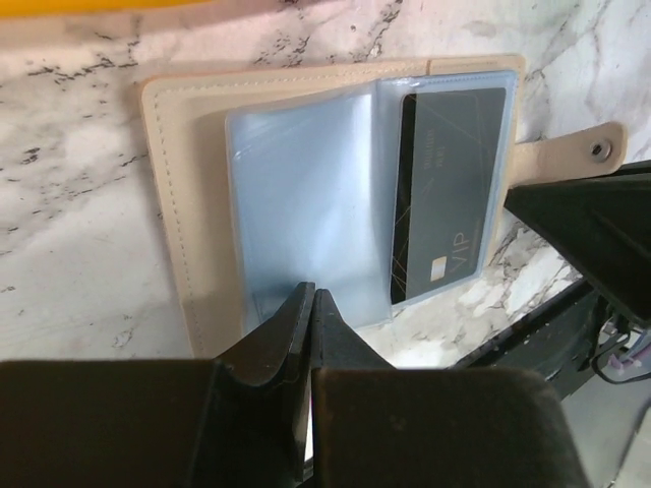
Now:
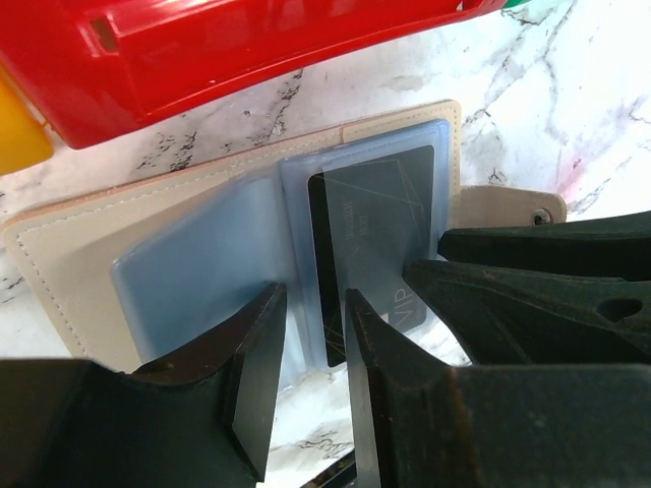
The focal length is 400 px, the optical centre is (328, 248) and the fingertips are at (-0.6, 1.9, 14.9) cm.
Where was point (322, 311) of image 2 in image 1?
[394, 240]
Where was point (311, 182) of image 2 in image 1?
[406, 101]
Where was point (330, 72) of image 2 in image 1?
[425, 3]
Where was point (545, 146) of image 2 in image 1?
[584, 118]
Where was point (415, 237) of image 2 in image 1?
[479, 179]
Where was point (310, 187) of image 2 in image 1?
[404, 106]
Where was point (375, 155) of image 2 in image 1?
[460, 86]
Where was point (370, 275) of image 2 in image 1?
[438, 210]
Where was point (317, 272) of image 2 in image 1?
[396, 197]
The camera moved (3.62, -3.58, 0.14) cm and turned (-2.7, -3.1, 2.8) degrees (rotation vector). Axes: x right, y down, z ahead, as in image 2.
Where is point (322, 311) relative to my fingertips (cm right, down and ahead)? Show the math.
Same point in image 1: (394, 240)
Lens distortion: small
With the camera's turn undone = (394, 240) rotated by (2.7, 3.1, -2.8) degrees = (416, 217)
Parallax in x = 416 - 322 = 94 px
Pixels from centre = 416 - 328 = 88 px
Depth = (focal length · move right - pixels from centre · move ahead) / parallax = (400 · 3.62 - 88 · 0.14) / 94 = (1448 - 12.32) / 94 = 1435.68 / 94 = 15.3 cm
Right of the camera = (x - centre x) · depth / focal length = (322 - 328) · 15.3 / 400 = -0.2 cm
Down from the camera = (y - centre y) · depth / focal length = (311 - 248) · 15.3 / 400 = 2.4 cm
Offset = (right, down, depth) - fingertips = (-0.2, 2.4, 15.3) - (-0.6, 1.9, 14.9) = (0.4, 0.5, 0.4) cm
Would the fingertips close on that exact spot? yes
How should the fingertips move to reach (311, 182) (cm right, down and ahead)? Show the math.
Same point in image 1: (406, 101)
Lens distortion: small
With the camera's turn undone = (406, 101) rotated by (2.7, 3.1, -2.8) degrees = (422, 73)
Parallax in x = 422 - 311 = 111 px
Pixels from centre = 422 - 328 = 94 px
Depth = (focal length · move right - pixels from centre · move ahead) / parallax = (400 · 3.62 - 94 · 0.14) / 111 = (1448 - 13.16) / 111 = 1434.84 / 111 = 12.9 cm
Right of the camera = (x - centre x) · depth / focal length = (311 - 328) · 12.9 / 400 = -0.5 cm
Down from the camera = (y - centre y) · depth / focal length = (182 - 248) · 12.9 / 400 = -2.1 cm
Offset = (right, down, depth) - fingertips = (-0.5, -2.1, 12.9) - (-0.6, 1.9, 14.9) = (0.1, -4.0, -2.0) cm
Would the fingertips close on that exact spot? no
